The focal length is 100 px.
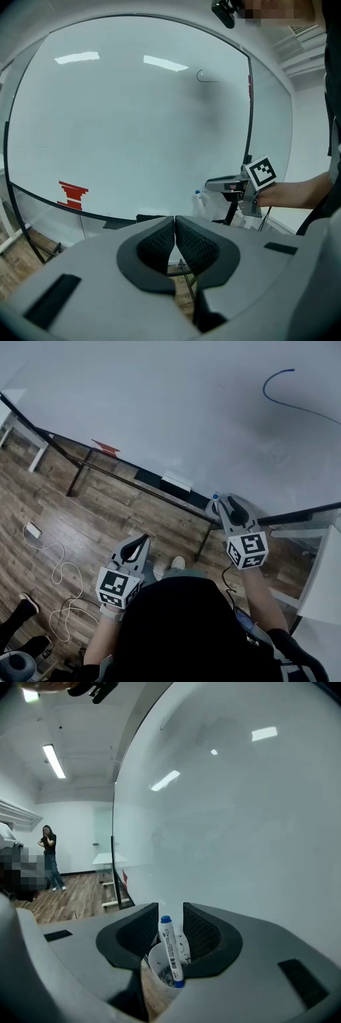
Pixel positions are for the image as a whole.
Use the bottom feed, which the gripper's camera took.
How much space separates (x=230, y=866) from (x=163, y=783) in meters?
0.158

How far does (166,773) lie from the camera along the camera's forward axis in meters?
0.142

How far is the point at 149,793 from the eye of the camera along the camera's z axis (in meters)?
0.197

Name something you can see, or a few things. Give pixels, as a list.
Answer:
- small pale cup [154,967]

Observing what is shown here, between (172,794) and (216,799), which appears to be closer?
(216,799)

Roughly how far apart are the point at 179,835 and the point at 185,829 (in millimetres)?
13

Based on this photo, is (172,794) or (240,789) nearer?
(240,789)

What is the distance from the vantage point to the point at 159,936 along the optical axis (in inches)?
7.59

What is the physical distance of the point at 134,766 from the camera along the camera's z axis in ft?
1.012

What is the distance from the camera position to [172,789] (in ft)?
0.434

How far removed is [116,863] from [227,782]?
0.812 metres

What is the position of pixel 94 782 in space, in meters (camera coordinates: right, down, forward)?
(-2.569, -2.357, 2.509)

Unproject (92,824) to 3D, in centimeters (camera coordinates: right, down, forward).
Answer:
(-253.6, -89.6, 274.5)

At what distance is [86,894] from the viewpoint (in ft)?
5.523

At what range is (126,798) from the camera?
38.0 centimetres

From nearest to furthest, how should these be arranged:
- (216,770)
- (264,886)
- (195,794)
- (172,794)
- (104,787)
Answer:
(264,886)
(216,770)
(195,794)
(172,794)
(104,787)

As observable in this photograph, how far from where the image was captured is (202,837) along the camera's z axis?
98mm

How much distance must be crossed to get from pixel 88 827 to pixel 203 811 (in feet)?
12.474
